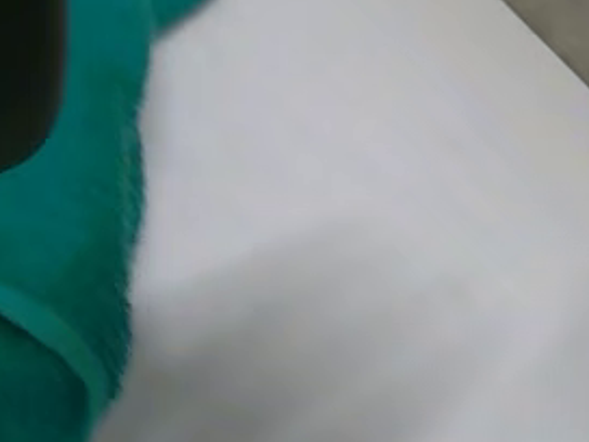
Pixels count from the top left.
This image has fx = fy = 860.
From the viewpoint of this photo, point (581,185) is 53.6 cm away.
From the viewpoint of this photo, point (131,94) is 34.0 cm away.
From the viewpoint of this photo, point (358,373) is 33.2 cm away.
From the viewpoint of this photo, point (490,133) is 51.9 cm away.
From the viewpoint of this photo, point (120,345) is 28.0 cm away.
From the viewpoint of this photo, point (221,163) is 36.9 cm away.
